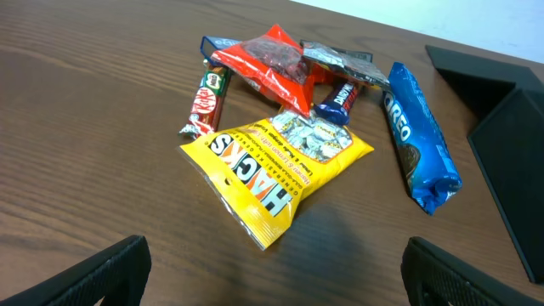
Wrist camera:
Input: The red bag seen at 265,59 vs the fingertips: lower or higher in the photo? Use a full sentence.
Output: In the photo, the red bag seen at 265,59 appears higher than the fingertips.
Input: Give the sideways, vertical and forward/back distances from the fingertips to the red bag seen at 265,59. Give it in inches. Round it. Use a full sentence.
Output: In the end effector's own frame, reaching the red bag seen at 265,59 takes a move of 0 inches to the left, 1 inch up and 9 inches forward.
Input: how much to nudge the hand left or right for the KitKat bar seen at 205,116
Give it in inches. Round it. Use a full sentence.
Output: The off-center distance of the KitKat bar seen at 205,116 from the gripper centerline is 3 inches to the left.
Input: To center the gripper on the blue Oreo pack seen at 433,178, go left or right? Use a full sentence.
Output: In this image, the blue Oreo pack seen at 433,178 sits on the gripper's right.
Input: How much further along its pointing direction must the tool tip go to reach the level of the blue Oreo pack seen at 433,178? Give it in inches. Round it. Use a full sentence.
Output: The forward offset of the blue Oreo pack seen at 433,178 from the gripper's fingertips along the approach axis is 6 inches.
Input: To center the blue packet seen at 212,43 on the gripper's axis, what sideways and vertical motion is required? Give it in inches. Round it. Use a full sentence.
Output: The alignment correction needed for the blue packet seen at 212,43 in the tool frame is 3 inches to the left and 2 inches up.
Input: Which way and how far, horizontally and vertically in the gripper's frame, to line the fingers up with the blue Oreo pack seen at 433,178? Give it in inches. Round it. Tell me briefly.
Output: Move 6 inches to the right and 2 inches down.
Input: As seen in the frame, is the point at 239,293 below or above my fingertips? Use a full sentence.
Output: The point at 239,293 appears below the fingertips in the frame.
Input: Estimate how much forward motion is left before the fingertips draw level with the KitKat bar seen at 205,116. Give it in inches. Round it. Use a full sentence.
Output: The axial distance from the jaws to the KitKat bar seen at 205,116 is 8 inches.
